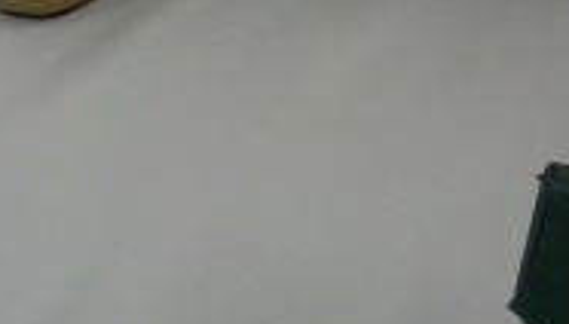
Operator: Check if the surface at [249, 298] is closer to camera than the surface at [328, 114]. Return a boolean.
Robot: true
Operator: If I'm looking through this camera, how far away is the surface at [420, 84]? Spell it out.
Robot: twenty-four centimetres
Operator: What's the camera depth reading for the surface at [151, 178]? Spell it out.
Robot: twenty centimetres
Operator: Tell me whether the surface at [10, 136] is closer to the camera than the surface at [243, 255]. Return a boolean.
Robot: false
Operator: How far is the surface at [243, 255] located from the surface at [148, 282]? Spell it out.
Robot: three centimetres
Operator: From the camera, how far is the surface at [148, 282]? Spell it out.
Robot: seventeen centimetres
